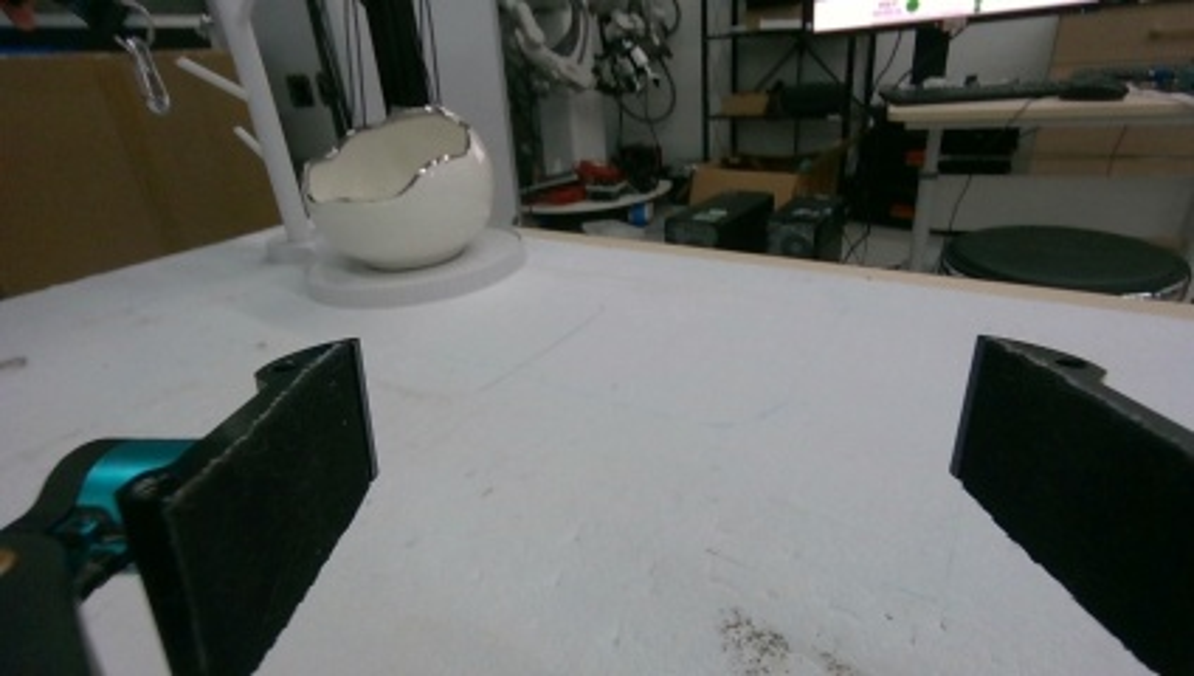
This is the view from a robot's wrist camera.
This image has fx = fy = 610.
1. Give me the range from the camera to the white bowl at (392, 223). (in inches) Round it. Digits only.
16
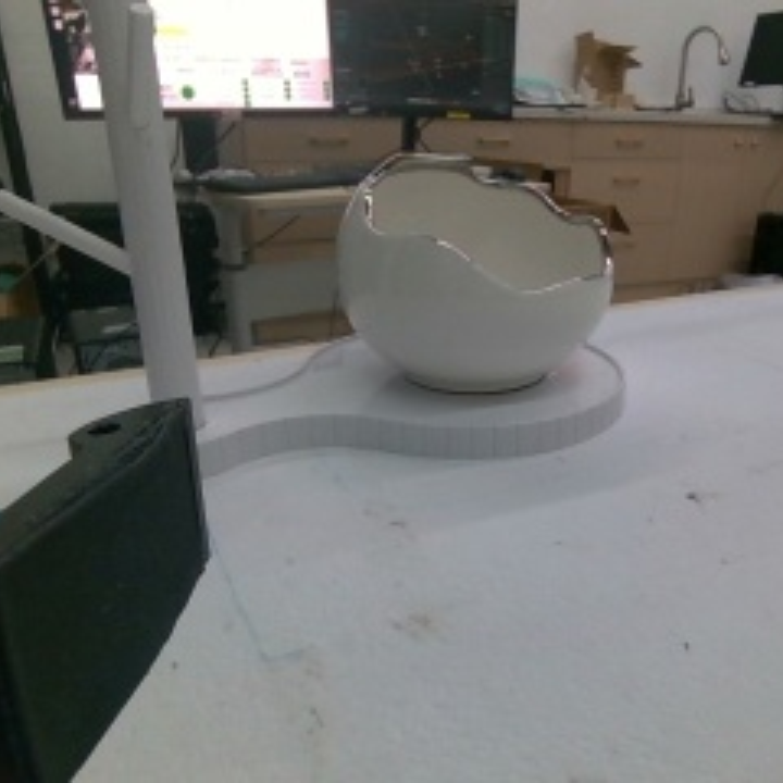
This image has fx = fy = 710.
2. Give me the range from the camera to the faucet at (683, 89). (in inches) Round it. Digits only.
125
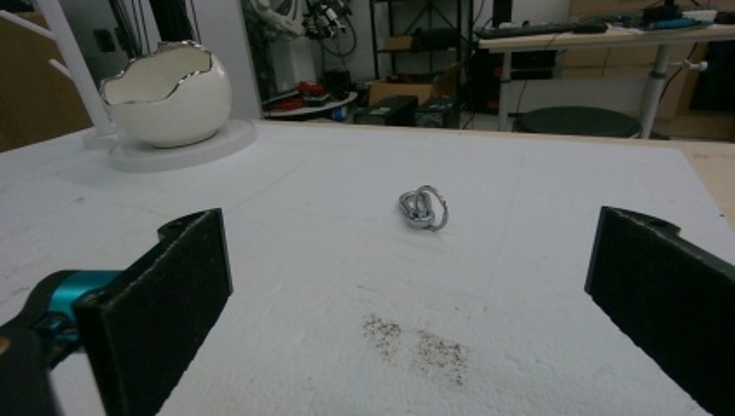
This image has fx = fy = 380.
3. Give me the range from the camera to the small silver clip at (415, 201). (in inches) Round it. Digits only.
11
